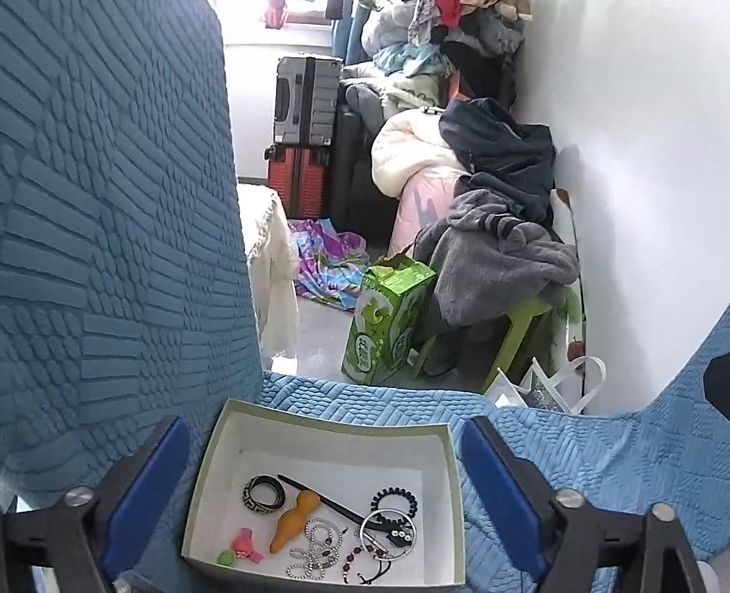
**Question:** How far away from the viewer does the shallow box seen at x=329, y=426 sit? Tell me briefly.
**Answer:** 369 mm.

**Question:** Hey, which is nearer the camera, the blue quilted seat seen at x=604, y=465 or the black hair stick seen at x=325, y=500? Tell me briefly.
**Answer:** Closer: the black hair stick

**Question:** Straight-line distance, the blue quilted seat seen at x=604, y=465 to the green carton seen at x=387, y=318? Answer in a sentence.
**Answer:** My estimate is 595 mm.

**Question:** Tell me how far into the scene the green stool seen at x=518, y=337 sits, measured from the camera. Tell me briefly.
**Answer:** 845 mm from the camera.

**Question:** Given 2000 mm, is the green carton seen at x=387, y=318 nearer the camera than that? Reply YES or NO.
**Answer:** YES

